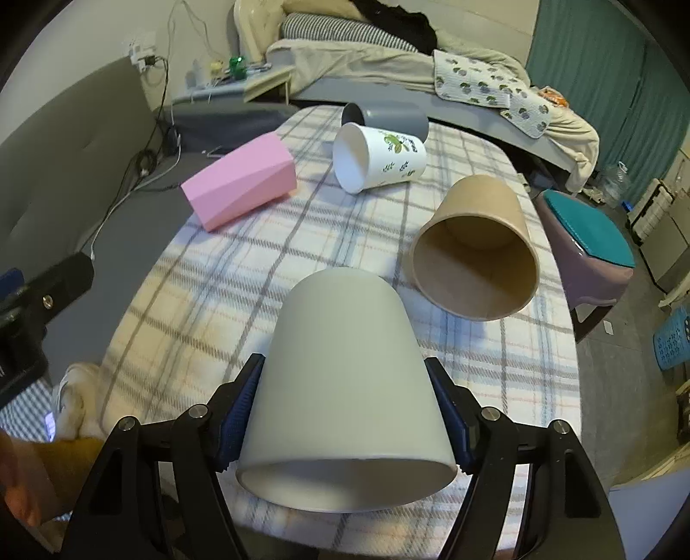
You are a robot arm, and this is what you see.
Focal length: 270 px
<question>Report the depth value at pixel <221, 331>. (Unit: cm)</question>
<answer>17</answer>
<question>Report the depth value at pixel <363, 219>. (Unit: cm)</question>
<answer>24</answer>
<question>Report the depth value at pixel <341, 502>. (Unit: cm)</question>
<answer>9</answer>
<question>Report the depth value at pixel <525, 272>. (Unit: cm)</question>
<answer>15</answer>
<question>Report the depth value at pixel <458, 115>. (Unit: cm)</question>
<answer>104</answer>
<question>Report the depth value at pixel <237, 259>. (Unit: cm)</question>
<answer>20</answer>
